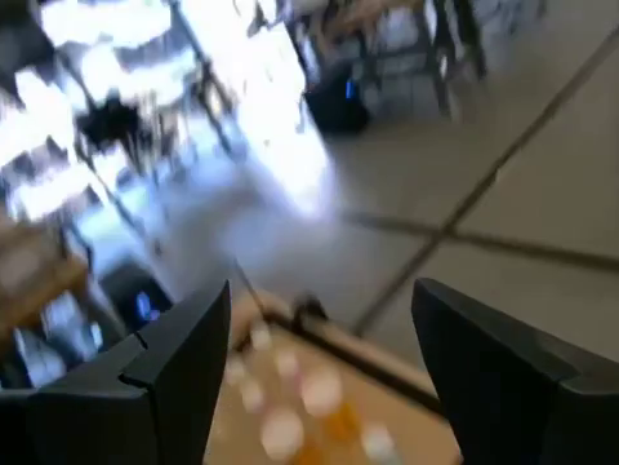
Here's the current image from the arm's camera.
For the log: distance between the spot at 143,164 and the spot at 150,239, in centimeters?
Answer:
The distance is about 73.4 cm.
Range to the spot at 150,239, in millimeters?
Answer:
Around 3901 mm.
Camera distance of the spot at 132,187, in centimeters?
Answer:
Close to 396.5 cm.
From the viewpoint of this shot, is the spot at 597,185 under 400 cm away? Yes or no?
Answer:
Yes.
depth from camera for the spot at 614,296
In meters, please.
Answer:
It's about 1.456 m away.
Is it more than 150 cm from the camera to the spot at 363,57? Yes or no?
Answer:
Yes.
